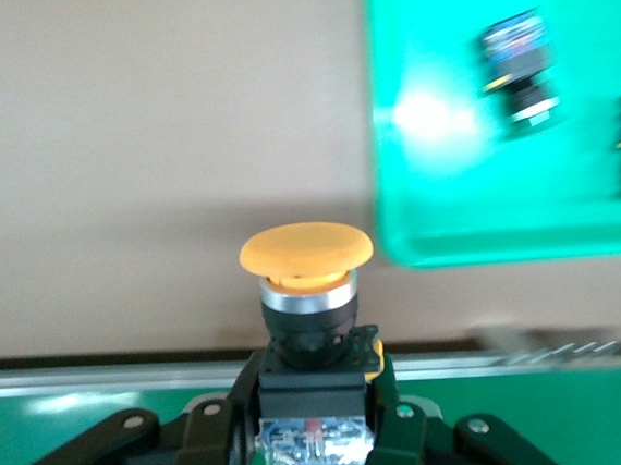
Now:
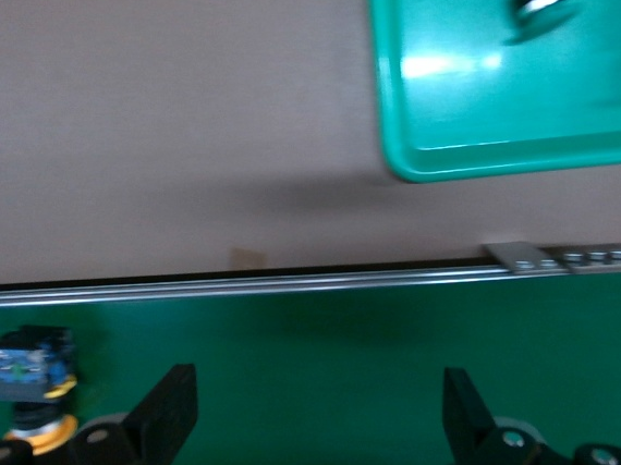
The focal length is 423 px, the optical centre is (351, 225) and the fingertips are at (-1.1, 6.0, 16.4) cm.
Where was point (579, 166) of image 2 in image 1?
[562, 259]
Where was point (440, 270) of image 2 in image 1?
[436, 356]
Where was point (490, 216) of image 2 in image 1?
[482, 300]
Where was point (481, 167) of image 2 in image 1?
[473, 258]
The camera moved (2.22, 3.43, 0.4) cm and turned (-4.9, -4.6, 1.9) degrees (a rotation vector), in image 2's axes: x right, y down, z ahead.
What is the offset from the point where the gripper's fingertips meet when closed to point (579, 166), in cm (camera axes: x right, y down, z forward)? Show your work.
Match in image 1: (562, 259)
Lens distortion: small
With the camera's turn undone = (562, 259) rotated by (4.9, 4.6, -1.9) degrees = (606, 216)
Parallax in y = 216 - 166 = 50 px
Pixels from centre = 216 - 225 = -9 px
Depth = (focal length * move down - pixels from centre * move ahead) / parallax = (423 * 3.43 - (-9) * 0.4) / 50 = (1450.89 - (-3.6)) / 50 = 1454.49 / 50 = 29.1 cm
Right of the camera ~ 15.9 cm
Down from the camera ~ -4.1 cm
Offset = (right, down, depth) - fingertips = (15.9, -4.1, 29.1) - (-1.1, 6.0, 16.4) = (17.0, -10.1, 12.7) cm
Would the fingertips close on that exact spot? no
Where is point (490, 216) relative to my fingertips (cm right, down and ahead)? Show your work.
Match in image 1: (482, 300)
Lens distortion: small
With the camera's turn undone = (482, 300) rotated by (4.9, 4.6, -1.9) degrees = (520, 260)
Parallax in y = 260 - 216 = 44 px
Pixels from centre = 260 - 225 = 35 px
Depth = (focal length * move down - pixels from centre * move ahead) / parallax = (423 * 3.43 - 35 * 0.4) / 44 = (1450.89 - 14) / 44 = 1436.89 / 44 = 32.7 cm
Right of the camera = (x - centre x) * depth / focal length = (490 - 351) * 32.7 / 423 = 10.7 cm
Down from the camera = (y - centre y) * depth / focal length = (216 - 225) * 32.7 / 423 = -0.7 cm
Offset = (right, down, depth) - fingertips = (10.7, -0.7, 32.7) - (-1.1, 6.0, 16.4) = (11.8, -6.7, 16.3) cm
Would the fingertips close on that exact spot? no
